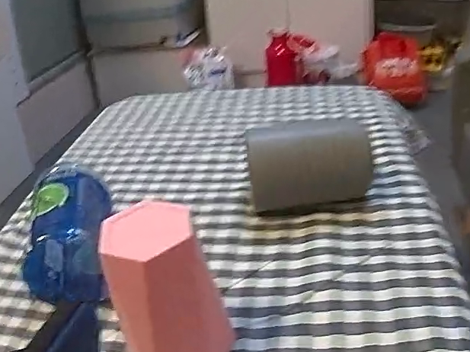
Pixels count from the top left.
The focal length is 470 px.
> Need to know the nearer one: the blue plastic bottle located at (61, 269) or the grey cylinder located at (311, 162). Answer in JSON.
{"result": "blue plastic bottle"}
> open gripper how much for the grey cylinder located at (311, 162) (millimetres)? A rough figure will do. Answer in JSON.
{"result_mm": 69}
> If you measured the grey cylinder located at (311, 162) with a tape, what would you get along its longest side (millimetres)? A rough figure will do. Answer in JSON.
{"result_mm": 99}
